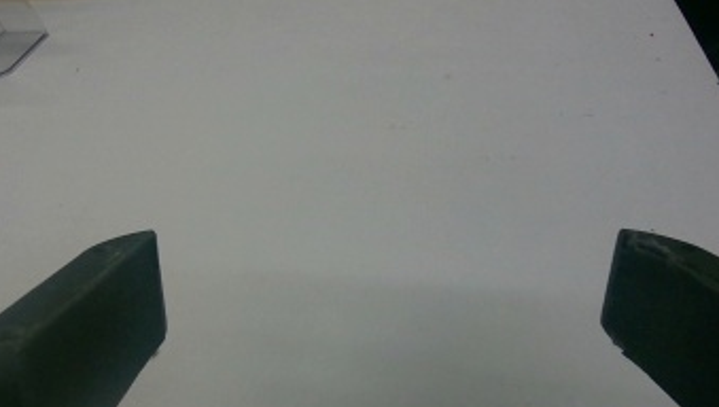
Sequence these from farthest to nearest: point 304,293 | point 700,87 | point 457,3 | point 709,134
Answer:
1. point 457,3
2. point 700,87
3. point 709,134
4. point 304,293

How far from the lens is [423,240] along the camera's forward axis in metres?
0.198

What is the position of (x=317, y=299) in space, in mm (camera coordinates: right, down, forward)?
(-17, 39, 184)

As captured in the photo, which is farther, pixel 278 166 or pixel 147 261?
pixel 278 166

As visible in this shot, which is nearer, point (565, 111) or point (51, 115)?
point (565, 111)

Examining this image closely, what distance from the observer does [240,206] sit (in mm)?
219

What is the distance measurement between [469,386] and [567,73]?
7.31 inches

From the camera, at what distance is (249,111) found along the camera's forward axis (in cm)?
26.4

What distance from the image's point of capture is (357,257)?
195 mm

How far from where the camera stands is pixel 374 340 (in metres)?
0.171

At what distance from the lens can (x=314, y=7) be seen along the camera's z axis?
1.089ft

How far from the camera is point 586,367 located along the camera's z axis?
159 mm

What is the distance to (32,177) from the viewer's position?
0.246m

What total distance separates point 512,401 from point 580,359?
0.029m

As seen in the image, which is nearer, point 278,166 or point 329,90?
point 278,166

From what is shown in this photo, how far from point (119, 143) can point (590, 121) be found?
0.252 metres

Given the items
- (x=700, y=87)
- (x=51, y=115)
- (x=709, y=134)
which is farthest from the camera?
(x=51, y=115)

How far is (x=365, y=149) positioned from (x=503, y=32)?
12.7cm

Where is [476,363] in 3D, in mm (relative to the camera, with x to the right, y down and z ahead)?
(41, 57, 163)

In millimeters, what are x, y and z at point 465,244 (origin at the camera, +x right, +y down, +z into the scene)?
(44, 17, 195)

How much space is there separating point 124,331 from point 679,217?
21.0cm

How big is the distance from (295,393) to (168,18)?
0.305m

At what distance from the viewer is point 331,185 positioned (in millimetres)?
222
